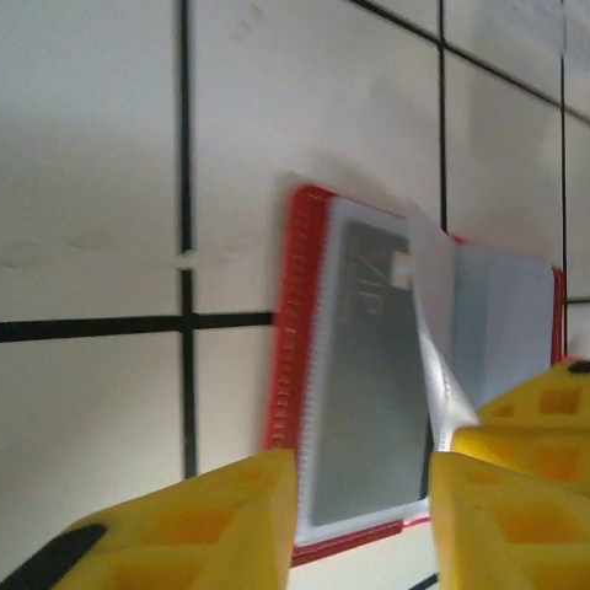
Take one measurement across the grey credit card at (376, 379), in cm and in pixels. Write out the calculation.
Physical size ≈ 9.2 cm
Edge pixels: (367, 513), (388, 231)
Apparent size = √((388 − 367)² + (513 − 231)²) = 283 px
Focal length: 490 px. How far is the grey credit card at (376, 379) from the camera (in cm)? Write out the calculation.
Depth = focal length × physical size ÷ apparent size = 490 × 9.2 ÷ 283 = 15.9 cm
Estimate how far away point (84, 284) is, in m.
0.10
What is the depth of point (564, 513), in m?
0.07
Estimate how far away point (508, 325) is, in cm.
19.4
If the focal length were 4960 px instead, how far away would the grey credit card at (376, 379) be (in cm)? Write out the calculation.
Depth = focal length × physical size ÷ apparent size = 4960 × 9.2 ÷ 283 = 161.2 cm
